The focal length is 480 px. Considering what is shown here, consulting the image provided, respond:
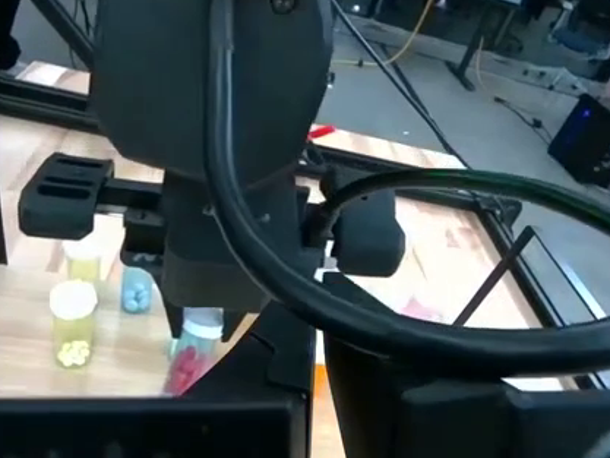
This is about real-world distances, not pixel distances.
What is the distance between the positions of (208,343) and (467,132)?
3290 mm

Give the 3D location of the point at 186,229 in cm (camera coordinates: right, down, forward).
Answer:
(-4.0, 0.0, 15.9)

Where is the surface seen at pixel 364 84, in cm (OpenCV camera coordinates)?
(43.0, -105.2, 345.2)

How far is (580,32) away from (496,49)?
0.622 meters

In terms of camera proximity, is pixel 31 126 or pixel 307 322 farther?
pixel 31 126

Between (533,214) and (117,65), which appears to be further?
(533,214)

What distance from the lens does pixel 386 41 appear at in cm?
409.9

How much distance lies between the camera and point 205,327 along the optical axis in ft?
0.870

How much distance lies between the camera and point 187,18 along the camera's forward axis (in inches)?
4.33

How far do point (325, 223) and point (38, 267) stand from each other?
1.110 ft

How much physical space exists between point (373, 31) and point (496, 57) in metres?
1.119

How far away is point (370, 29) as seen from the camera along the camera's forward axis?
405.1 cm

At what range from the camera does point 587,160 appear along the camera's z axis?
10.027ft

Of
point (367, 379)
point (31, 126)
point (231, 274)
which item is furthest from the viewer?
point (31, 126)

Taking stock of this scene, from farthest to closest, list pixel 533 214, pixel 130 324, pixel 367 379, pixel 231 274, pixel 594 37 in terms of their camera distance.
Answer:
pixel 594 37, pixel 533 214, pixel 130 324, pixel 231 274, pixel 367 379

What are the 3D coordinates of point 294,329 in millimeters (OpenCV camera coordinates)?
(-2, 16, 76)

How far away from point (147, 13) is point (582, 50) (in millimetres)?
4593

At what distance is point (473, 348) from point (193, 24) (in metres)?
0.093

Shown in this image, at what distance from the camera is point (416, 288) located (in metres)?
0.561

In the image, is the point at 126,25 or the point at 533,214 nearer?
the point at 126,25

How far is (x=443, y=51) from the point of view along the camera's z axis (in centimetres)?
418.8

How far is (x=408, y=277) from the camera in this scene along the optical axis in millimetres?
574

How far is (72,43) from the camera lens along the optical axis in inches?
21.58
